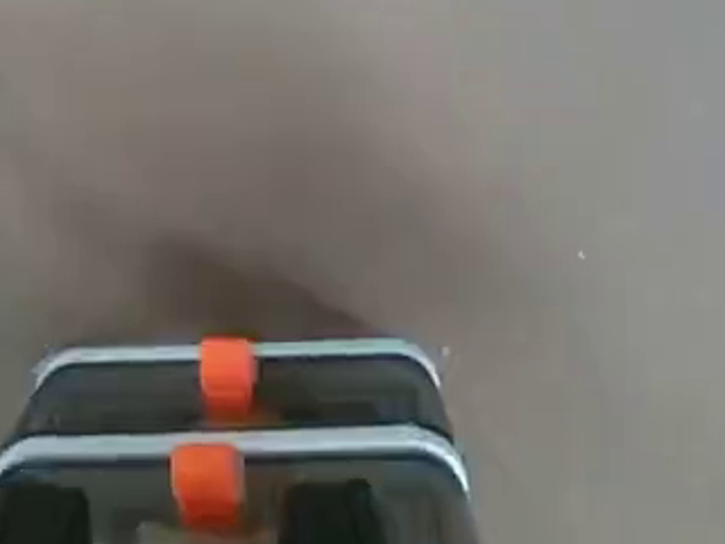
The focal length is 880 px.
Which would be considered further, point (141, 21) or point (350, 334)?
point (350, 334)

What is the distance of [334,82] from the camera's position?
24.9 cm

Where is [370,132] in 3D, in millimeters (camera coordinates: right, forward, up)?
(2, 256, 41)

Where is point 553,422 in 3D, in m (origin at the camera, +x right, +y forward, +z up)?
(0.062, 0.302, -0.050)

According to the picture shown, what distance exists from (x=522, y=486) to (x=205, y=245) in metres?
0.138

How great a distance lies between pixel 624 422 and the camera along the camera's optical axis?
0.996 ft

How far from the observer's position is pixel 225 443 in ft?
0.754

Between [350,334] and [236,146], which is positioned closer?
[236,146]

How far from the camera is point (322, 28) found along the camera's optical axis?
9.53 inches

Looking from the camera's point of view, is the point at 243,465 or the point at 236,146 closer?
the point at 243,465

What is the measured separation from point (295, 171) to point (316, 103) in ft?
0.070

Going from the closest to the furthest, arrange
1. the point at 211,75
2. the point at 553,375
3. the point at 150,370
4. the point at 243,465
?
the point at 243,465
the point at 211,75
the point at 150,370
the point at 553,375

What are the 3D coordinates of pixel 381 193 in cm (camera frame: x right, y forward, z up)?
(0.5, 26.4, 2.3)

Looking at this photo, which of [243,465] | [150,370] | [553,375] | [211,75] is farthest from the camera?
[553,375]

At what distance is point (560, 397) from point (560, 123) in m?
0.092

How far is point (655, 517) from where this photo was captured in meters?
0.321

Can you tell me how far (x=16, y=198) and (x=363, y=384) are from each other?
0.119 m

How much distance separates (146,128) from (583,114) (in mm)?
126

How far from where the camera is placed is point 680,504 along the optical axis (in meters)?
0.319

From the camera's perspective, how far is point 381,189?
263 mm

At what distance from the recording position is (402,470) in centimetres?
23.0

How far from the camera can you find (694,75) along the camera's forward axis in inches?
10.08

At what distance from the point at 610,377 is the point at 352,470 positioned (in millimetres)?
108
